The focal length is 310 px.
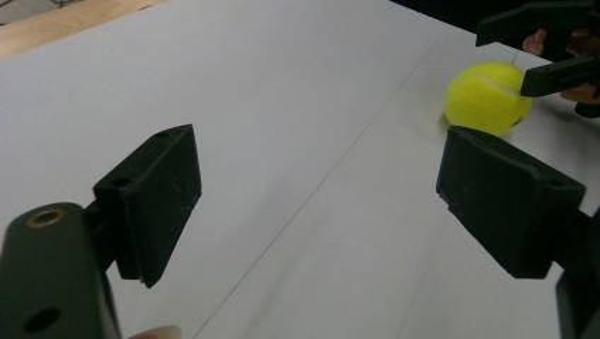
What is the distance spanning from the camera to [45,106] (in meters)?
0.244

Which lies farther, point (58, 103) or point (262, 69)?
point (262, 69)

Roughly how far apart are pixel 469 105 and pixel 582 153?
0.502 ft

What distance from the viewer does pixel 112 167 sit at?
217 mm

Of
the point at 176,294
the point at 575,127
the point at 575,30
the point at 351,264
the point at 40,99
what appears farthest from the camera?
the point at 575,127

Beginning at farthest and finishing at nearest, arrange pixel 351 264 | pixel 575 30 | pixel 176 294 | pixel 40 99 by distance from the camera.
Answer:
pixel 575 30
pixel 40 99
pixel 351 264
pixel 176 294

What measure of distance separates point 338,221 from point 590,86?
0.277m

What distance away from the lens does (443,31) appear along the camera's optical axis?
0.425 metres

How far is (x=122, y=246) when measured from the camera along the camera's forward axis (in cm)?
6.2

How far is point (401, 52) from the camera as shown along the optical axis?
375mm

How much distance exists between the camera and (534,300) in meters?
0.200

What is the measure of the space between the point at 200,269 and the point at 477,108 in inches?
9.64

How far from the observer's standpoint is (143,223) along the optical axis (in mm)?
61

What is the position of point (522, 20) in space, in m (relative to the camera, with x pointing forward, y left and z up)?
(0.275, -0.203, 0.135)

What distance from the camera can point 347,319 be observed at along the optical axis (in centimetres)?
17.6

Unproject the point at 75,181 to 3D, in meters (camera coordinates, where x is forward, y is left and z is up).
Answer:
(0.206, 0.151, -0.009)

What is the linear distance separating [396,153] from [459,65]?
191mm

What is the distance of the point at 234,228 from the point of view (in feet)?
0.662

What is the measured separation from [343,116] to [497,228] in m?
0.219

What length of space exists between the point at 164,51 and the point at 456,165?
0.310 metres

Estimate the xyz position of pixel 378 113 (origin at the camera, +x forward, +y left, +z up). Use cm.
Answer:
(29.7, -7.8, 5.4)

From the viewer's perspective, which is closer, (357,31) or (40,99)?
(40,99)

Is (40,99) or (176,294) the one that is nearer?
(176,294)
